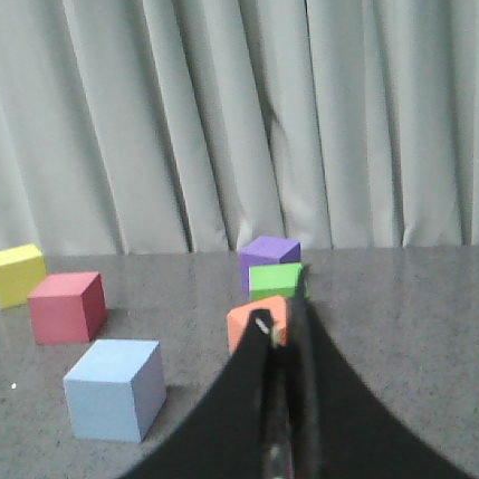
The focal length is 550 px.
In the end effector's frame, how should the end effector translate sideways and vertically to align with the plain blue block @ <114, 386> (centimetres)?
left: 13; down: 22
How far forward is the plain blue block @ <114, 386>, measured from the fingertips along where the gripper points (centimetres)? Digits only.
26
